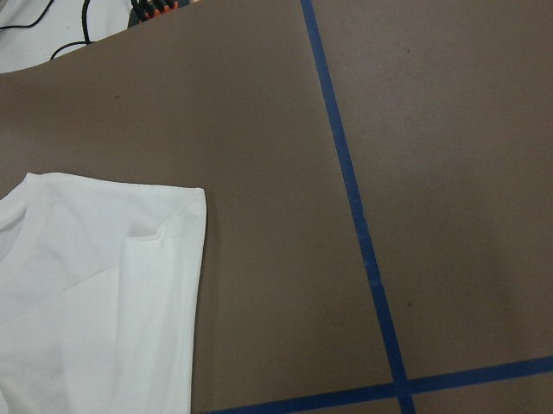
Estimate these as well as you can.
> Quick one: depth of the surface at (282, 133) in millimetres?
365 mm
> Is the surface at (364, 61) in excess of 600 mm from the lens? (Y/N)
N
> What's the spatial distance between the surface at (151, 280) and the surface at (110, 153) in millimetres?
144 mm
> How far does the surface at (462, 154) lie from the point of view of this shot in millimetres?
319 mm
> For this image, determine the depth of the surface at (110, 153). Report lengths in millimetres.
410 mm
